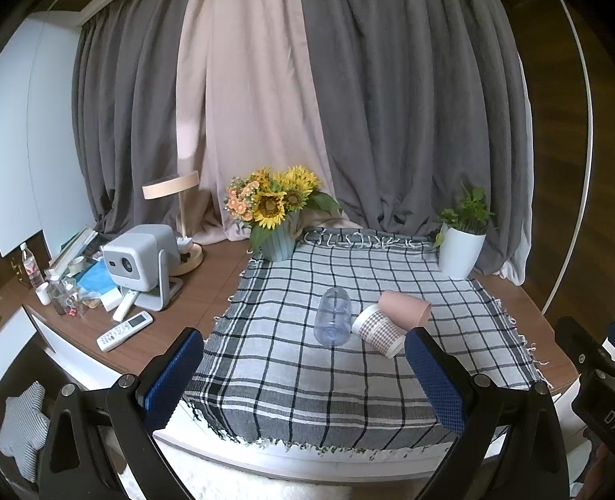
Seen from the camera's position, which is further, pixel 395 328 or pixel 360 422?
pixel 395 328

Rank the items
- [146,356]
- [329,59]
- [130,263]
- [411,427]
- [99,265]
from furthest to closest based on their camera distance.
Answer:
[99,265] → [329,59] → [130,263] → [146,356] → [411,427]

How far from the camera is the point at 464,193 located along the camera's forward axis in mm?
643

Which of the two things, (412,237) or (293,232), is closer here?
(293,232)

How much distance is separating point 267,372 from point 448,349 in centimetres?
36.4

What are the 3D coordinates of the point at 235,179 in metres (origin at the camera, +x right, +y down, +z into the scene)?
(-0.181, -0.179, 0.581)

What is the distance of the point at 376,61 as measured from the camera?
20.53 inches

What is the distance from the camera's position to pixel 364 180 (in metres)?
0.726

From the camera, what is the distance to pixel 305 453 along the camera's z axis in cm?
38.9

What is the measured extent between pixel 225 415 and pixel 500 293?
30.78 inches

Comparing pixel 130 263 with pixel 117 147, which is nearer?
pixel 130 263

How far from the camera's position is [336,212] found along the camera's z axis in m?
0.834

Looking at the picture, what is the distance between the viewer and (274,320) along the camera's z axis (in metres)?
0.511

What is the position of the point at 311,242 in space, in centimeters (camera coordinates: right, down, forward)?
(1.5, -2.6, 83.5)

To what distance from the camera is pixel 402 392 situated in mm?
340

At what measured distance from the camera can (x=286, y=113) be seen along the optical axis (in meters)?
0.657

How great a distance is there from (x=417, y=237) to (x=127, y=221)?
1.183 metres

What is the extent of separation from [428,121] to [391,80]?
16.3 cm

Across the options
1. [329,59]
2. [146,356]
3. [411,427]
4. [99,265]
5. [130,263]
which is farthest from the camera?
[99,265]

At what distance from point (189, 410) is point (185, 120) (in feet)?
2.684

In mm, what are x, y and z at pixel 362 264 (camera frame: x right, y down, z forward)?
(166, 42, 722)

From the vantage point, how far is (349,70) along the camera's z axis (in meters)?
0.544

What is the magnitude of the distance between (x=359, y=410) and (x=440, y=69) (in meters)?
0.903
